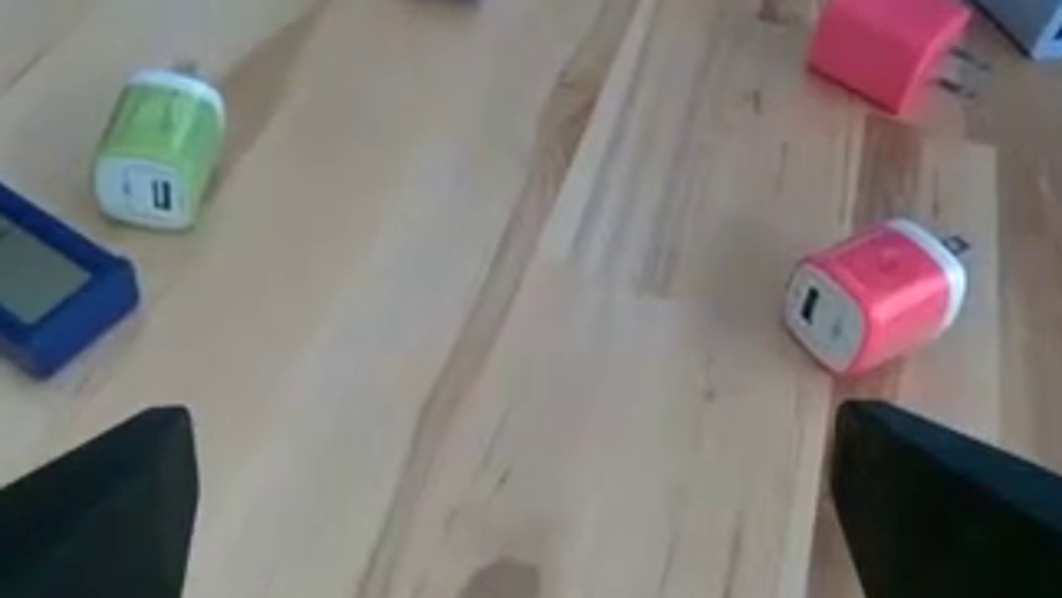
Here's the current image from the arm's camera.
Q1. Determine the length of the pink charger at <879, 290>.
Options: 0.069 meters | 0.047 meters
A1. 0.047 meters

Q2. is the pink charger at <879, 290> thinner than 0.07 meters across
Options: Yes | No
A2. Yes

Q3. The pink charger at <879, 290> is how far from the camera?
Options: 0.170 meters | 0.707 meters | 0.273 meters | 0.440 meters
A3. 0.273 meters

